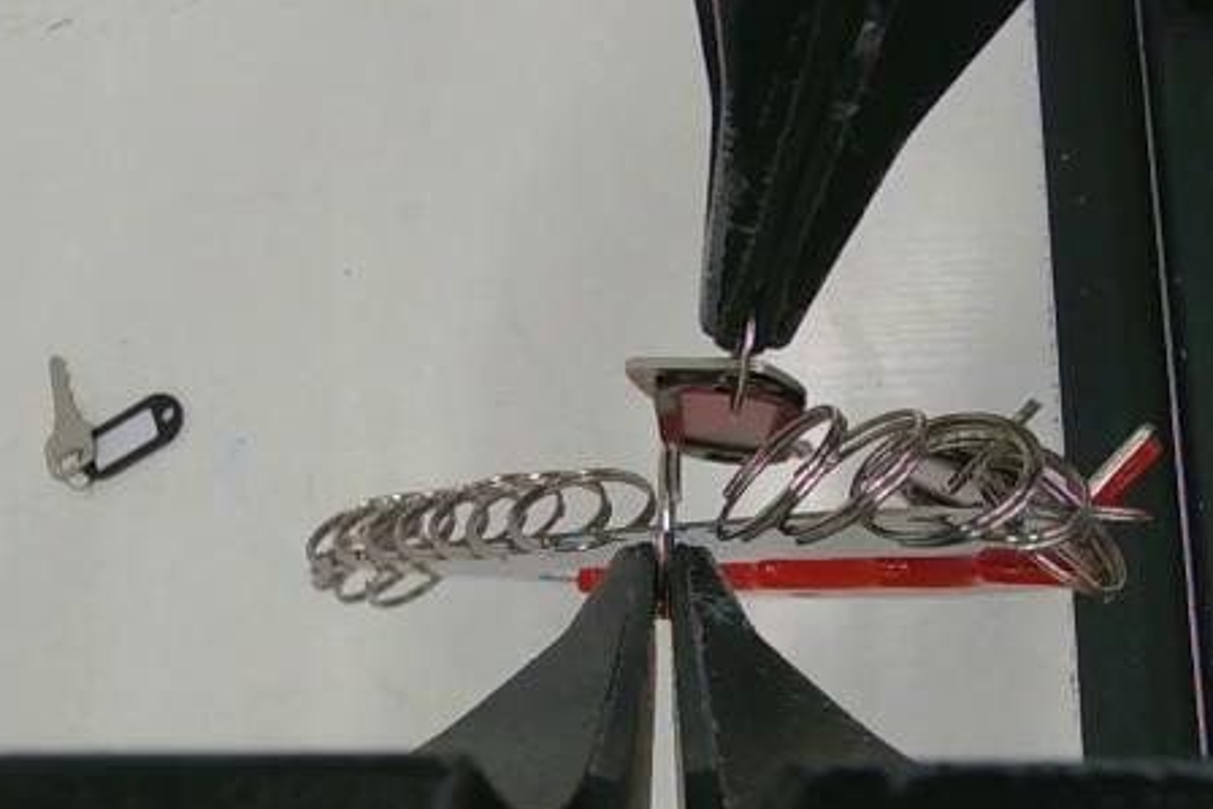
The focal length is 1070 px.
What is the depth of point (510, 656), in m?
0.366
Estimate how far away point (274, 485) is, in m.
0.399
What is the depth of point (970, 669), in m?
0.334
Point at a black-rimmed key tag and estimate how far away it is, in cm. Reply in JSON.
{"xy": [147, 428], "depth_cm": 41.4}
